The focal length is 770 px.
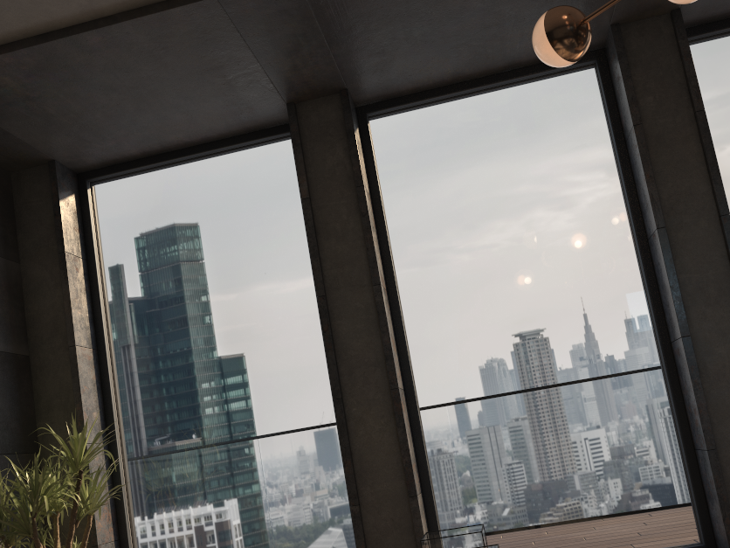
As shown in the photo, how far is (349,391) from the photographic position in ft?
14.3

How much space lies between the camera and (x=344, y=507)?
4492mm

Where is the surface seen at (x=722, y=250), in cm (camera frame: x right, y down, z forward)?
(191, -12, 416)

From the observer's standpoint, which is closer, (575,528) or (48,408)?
(575,528)

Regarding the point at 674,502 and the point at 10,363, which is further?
the point at 10,363

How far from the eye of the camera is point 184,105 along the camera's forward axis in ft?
14.9

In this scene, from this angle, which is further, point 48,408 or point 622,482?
point 48,408

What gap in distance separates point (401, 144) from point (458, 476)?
2.06m

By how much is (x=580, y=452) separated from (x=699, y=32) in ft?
8.34

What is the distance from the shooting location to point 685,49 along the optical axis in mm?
4383

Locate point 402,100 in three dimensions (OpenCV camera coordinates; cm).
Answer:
(24, -107, 489)

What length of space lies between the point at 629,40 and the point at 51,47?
3.08 metres

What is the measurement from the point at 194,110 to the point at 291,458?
2146 millimetres

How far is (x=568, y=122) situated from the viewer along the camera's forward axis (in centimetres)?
472

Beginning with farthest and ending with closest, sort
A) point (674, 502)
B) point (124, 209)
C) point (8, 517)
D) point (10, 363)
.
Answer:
point (124, 209)
point (10, 363)
point (674, 502)
point (8, 517)

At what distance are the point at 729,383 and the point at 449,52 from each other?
7.75ft

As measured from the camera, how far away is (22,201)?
16.3 feet

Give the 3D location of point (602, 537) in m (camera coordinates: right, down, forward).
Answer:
(1.33, 1.47, 4.21)

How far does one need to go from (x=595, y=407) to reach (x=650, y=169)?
1356 millimetres

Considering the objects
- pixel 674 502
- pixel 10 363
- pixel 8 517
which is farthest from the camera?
pixel 10 363

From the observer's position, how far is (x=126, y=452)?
4.80 metres

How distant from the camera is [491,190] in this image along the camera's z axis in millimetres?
4722

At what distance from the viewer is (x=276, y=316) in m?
4.80
